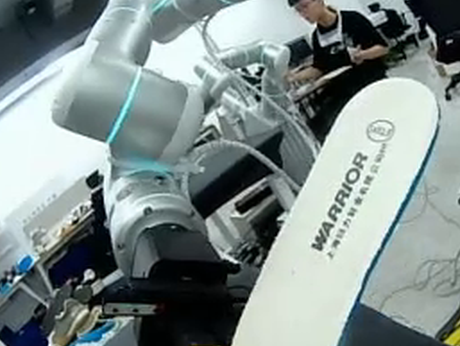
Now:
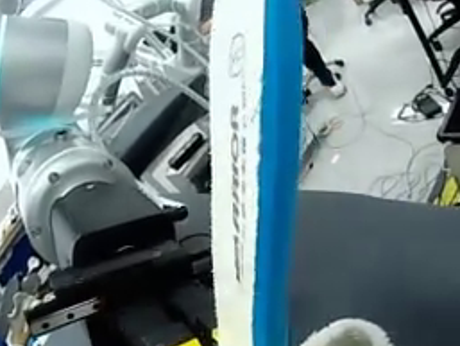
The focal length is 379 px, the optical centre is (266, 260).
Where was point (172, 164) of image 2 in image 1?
[238, 206]
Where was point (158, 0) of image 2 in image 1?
[249, 51]
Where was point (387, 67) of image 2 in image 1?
[458, 147]
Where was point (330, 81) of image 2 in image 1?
hidden
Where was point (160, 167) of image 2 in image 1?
[226, 207]
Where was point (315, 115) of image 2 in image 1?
hidden
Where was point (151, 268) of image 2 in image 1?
moved
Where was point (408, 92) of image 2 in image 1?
out of view
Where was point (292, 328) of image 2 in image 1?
out of view
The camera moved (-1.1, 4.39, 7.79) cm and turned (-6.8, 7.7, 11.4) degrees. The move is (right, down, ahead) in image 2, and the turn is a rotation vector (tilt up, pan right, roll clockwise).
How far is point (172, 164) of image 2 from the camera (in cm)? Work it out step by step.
Same point in image 1: (238, 206)
Lens distortion: too large to triangulate
Depth ≈ 214.5 cm
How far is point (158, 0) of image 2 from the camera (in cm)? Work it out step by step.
Same point in image 1: (249, 51)
Lens distortion: too large to triangulate
Depth ≈ 125.0 cm
